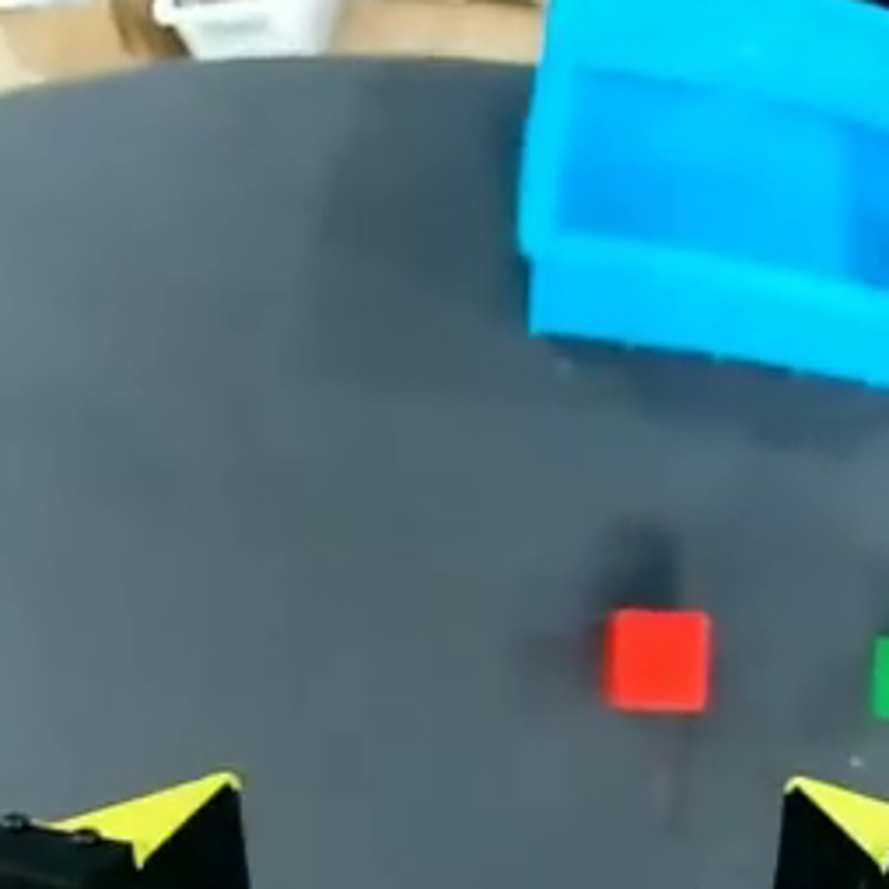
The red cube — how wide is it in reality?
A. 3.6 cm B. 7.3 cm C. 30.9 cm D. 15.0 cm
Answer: A
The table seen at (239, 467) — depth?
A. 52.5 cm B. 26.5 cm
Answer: B
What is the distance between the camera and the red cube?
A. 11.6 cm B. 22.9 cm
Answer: B
